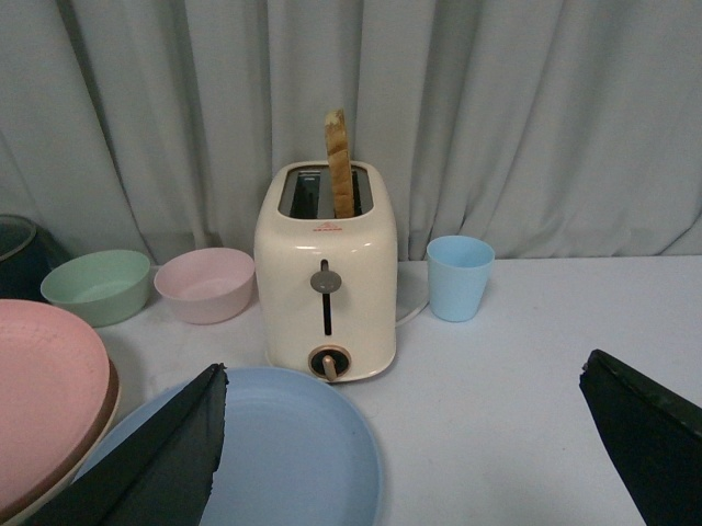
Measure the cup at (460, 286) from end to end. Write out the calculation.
Physical size ~ 10.4 cm
Opposite edges: (460, 236), (460, 321)
Size in pixels = 321 - 236 = 85 px
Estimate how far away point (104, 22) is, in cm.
44.3
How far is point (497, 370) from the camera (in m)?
0.458
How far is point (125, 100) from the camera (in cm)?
48.5
